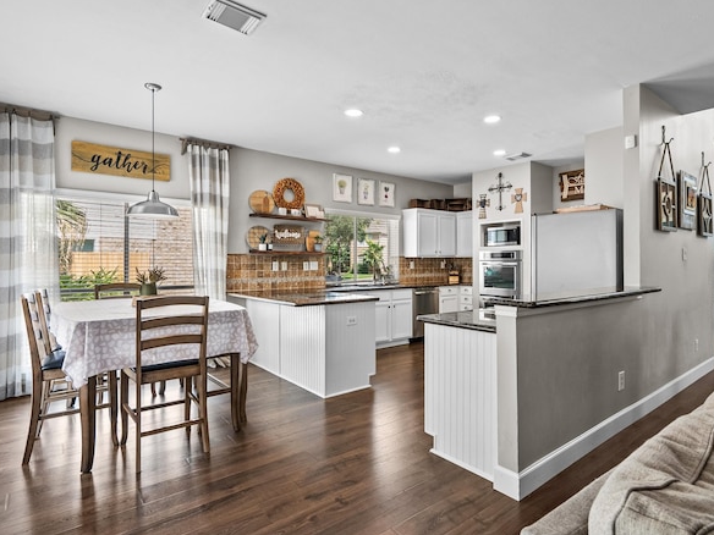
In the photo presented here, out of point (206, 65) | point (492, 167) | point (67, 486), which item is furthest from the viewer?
point (492, 167)

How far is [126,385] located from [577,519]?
2.91 m

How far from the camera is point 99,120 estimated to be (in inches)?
167

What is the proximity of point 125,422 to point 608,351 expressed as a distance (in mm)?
3223

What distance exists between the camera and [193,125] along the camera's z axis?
4.34 meters

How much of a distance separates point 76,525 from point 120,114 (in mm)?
3450

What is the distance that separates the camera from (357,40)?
268cm

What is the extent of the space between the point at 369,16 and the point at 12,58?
2.48m

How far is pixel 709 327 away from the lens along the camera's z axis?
175 inches

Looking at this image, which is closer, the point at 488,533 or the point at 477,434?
the point at 488,533

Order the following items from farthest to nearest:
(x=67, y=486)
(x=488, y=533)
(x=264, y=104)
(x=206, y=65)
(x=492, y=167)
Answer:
(x=492, y=167) → (x=264, y=104) → (x=206, y=65) → (x=67, y=486) → (x=488, y=533)

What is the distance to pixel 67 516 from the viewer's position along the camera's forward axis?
209 centimetres

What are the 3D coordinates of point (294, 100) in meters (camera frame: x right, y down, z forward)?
(-0.54, -1.43, 3.69)

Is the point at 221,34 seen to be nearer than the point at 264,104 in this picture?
Yes

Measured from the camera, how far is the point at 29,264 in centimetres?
394

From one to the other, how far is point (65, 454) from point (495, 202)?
575cm

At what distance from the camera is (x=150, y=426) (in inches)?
122

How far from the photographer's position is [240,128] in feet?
14.6

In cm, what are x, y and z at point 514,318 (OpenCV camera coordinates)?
(79, 26, 215)

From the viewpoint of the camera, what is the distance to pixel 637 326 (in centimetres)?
316

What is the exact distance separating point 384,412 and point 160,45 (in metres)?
3.05

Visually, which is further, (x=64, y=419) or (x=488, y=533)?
(x=64, y=419)

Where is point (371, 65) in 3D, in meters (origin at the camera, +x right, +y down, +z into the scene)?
(0.10, -1.42, 3.01)
